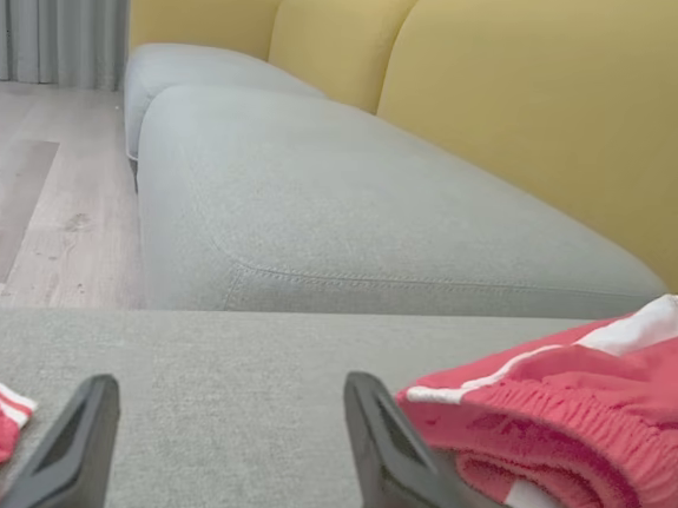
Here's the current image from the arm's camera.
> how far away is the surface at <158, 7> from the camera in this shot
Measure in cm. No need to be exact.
248cm
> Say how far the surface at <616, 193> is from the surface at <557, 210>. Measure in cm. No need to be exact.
7cm
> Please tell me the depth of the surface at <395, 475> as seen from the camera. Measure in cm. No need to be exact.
8cm
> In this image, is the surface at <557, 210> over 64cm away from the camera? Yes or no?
yes
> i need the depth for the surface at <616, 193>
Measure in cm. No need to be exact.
88cm
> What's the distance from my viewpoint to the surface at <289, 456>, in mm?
218mm
